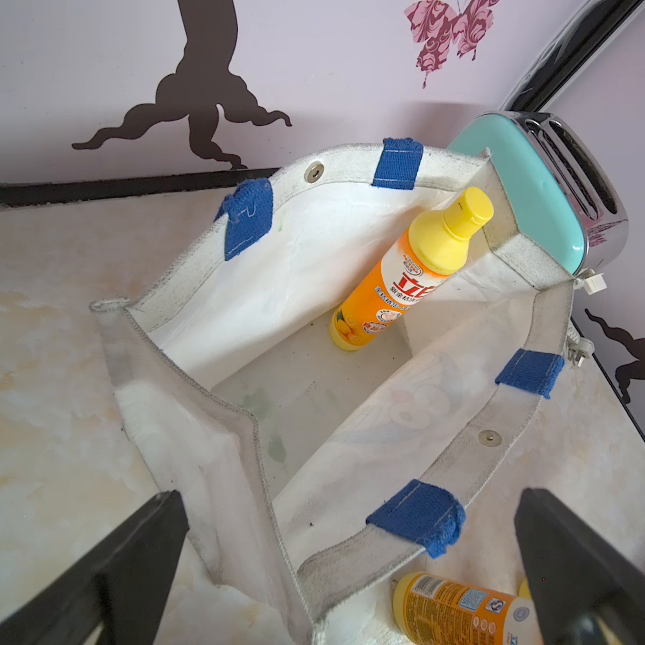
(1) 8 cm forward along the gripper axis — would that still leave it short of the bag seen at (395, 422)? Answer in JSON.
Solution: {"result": true}
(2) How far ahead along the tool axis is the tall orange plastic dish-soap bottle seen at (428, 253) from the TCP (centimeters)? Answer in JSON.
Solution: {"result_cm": 21.5}
